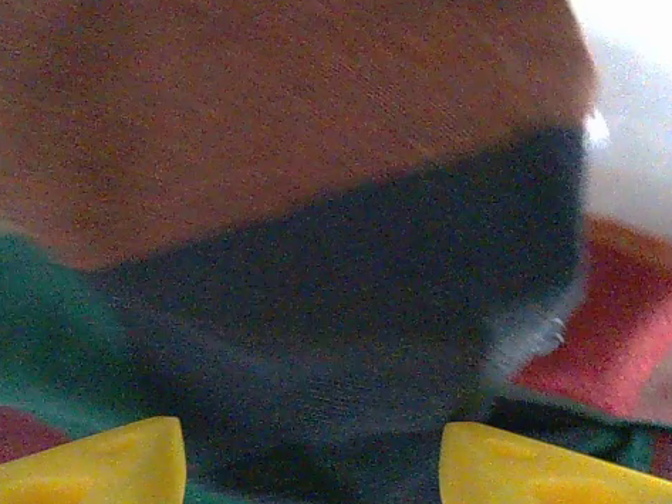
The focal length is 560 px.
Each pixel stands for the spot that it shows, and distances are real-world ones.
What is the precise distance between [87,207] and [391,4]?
0.060 m

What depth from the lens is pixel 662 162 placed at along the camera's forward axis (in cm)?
10.2

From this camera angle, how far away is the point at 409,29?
0.084 m

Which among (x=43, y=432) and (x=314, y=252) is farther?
(x=43, y=432)

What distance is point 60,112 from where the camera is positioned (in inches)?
3.50

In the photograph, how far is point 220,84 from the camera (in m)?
0.086

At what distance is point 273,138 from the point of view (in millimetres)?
88

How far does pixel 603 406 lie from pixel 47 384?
0.366 feet

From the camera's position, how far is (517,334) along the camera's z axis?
0.100 meters

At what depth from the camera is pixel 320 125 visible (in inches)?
3.43

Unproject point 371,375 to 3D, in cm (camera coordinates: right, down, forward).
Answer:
(0.6, 2.2, 10.1)

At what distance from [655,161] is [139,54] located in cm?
9.1

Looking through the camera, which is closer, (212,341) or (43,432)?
(212,341)

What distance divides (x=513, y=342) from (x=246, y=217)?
0.170 feet

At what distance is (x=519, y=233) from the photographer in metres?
0.093

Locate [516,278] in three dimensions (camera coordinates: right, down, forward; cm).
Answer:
(3.0, 0.4, 9.6)

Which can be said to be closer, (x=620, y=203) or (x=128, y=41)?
(x=128, y=41)

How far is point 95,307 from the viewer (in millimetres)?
104

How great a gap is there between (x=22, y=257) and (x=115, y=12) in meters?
0.051

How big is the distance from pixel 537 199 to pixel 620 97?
0.081 ft

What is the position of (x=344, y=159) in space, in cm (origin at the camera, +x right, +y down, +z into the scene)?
(0.1, -1.5, 8.8)
